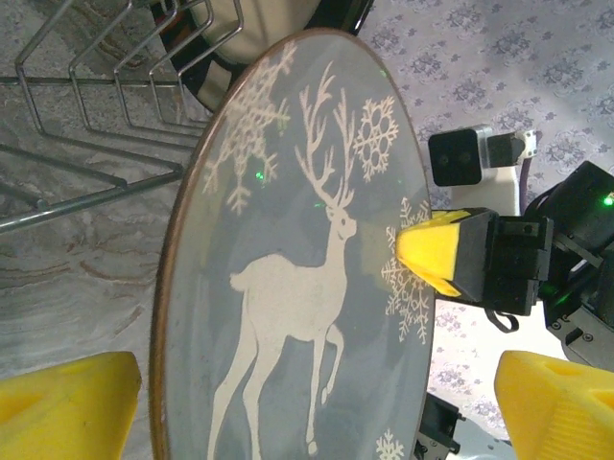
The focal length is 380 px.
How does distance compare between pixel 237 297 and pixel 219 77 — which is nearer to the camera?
pixel 237 297

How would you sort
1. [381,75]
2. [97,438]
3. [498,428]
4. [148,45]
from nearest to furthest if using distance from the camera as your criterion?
1. [97,438]
2. [381,75]
3. [148,45]
4. [498,428]

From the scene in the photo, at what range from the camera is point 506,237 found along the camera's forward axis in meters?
0.253

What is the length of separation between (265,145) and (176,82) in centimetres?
22.3

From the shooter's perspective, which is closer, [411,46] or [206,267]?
[206,267]

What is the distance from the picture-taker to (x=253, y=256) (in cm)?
9.7

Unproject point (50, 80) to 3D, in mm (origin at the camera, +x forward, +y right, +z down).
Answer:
(207, -145, -83)

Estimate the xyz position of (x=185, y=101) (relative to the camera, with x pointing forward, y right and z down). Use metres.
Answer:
(0.291, -0.098, -0.101)

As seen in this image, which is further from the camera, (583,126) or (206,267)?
(583,126)

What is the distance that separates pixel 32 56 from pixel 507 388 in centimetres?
26.1

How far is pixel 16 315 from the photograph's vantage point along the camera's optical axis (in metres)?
0.190

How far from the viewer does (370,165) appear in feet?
0.579

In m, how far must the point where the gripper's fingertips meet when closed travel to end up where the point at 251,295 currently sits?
0.025

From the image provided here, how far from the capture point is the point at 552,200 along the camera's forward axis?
0.296 metres

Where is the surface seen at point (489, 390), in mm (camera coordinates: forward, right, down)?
(688, 328, 295)

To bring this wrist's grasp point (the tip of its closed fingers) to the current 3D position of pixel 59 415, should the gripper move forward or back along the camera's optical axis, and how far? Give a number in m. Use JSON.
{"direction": "back", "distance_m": 0.026}

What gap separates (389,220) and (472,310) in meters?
0.551

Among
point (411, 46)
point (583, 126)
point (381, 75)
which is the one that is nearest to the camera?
point (381, 75)

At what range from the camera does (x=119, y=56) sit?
24.5 cm

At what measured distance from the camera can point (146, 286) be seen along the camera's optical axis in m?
0.257

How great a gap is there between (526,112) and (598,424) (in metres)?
0.632

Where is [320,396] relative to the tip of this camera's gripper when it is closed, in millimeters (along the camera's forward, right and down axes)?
(43, 2, 25)

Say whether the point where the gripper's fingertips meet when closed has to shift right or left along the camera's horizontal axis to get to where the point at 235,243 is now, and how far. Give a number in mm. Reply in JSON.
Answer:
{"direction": "left", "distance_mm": 19}

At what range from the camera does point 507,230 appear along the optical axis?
0.832 ft

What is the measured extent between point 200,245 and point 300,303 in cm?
5.3

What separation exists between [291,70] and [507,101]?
59.9 centimetres

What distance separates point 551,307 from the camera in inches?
12.06
